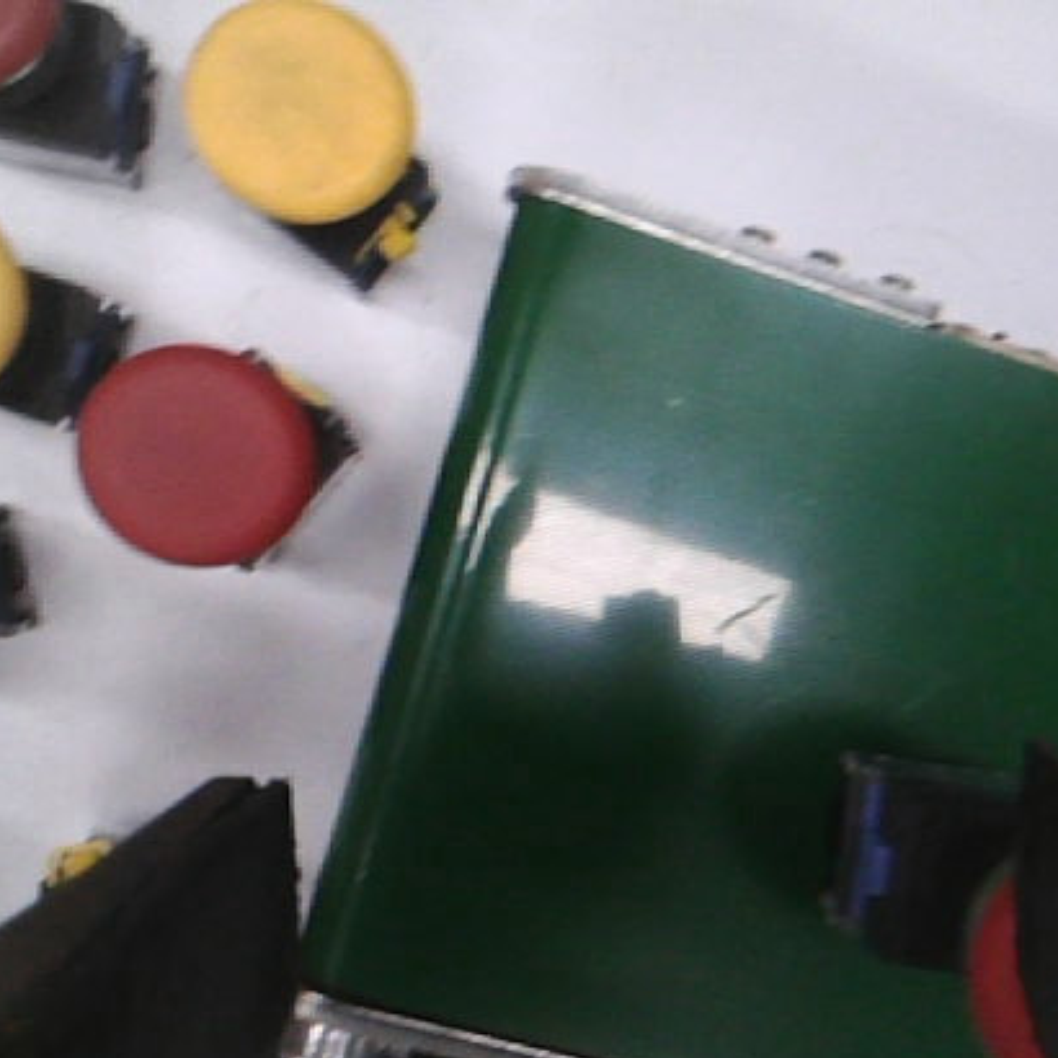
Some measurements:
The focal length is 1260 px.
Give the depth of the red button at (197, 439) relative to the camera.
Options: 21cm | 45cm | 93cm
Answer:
21cm
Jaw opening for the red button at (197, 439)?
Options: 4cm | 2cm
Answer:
4cm
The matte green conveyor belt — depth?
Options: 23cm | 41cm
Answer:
23cm
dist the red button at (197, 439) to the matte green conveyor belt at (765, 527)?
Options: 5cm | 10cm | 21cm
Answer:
10cm
